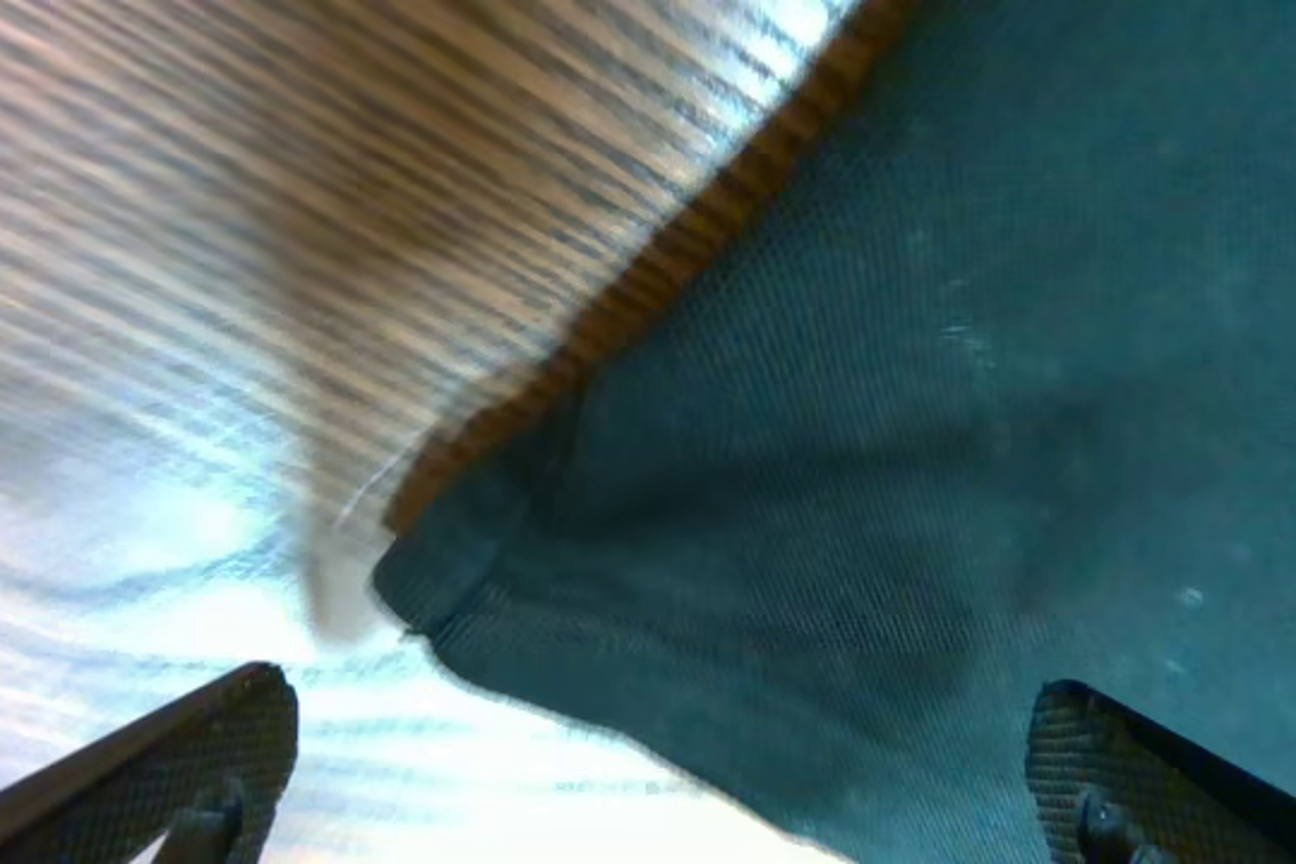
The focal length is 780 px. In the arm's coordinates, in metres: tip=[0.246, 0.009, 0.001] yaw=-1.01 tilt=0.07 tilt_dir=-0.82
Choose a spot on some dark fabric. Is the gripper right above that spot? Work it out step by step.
Dark fabric: at (997, 447)
Going straight down, the gripper lands at: (654, 632)
Error right in the picture ≈ 0.044 m
Error up in the picture ≈ 0.028 m
Picture right, in the arm's axes = (cos(yaw), sin(yaw)) = (cos(-1.01), sin(-1.01)) = (0.532, -0.847)
Picture up, in the arm's axes = (-sin(yaw), cos(yaw)) = (0.847, 0.532)
Move = error right · picture right + error up · picture up = 0.044 · (0.532, -0.847) + 0.028 · (0.847, 0.532) = (0.047, -0.022) m
New position = tip + move = (0.246, 0.009) + (0.047, -0.022) = (0.293, -0.013) m
Length of the move = √(0.047² + (-0.022)²) = 0.052 m
Lined up (within 0.02 m)? 0.052 ≥ 0.02, so no
